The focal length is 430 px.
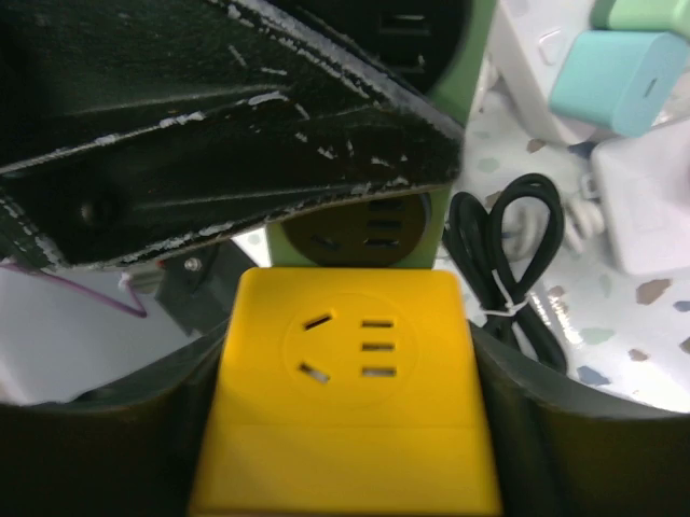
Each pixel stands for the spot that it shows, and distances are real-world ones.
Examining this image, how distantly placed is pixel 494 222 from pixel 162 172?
20.4cm

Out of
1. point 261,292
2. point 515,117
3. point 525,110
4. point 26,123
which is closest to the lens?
point 26,123

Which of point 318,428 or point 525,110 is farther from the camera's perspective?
point 525,110

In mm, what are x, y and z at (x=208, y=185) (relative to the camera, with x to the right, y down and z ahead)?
(-28, -15, 81)

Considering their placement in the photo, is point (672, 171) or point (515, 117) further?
point (515, 117)

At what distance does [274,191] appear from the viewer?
0.272ft

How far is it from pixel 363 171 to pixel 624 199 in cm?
21.1

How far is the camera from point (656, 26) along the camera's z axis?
0.177m

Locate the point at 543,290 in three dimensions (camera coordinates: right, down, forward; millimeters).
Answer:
(128, 17, 285)

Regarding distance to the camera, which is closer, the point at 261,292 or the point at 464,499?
the point at 464,499

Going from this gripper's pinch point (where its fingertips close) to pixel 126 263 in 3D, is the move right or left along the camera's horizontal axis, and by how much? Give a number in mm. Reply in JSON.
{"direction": "left", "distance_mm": 43}

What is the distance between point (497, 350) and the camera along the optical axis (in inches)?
3.98

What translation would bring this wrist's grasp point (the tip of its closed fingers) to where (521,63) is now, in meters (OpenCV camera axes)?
(0.087, -0.121, 0.065)

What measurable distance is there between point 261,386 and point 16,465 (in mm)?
49

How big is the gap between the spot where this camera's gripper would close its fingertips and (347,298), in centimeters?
4.6

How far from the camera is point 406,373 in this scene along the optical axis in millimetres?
93

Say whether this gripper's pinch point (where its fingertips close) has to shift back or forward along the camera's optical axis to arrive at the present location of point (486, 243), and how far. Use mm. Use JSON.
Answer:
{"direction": "forward", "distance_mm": 102}

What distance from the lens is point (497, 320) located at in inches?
9.91

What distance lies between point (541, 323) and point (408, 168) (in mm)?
219

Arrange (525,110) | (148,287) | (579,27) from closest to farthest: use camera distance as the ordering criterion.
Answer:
(579,27) < (525,110) < (148,287)

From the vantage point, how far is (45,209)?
0.073 m

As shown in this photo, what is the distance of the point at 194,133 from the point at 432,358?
0.221 feet

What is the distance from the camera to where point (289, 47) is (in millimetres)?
65

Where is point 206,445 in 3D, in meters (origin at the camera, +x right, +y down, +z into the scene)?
(-0.029, 0.036, 0.083)

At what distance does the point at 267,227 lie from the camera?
10.4 cm

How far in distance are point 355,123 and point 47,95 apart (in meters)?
0.051

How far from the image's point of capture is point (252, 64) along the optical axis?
0.067 meters
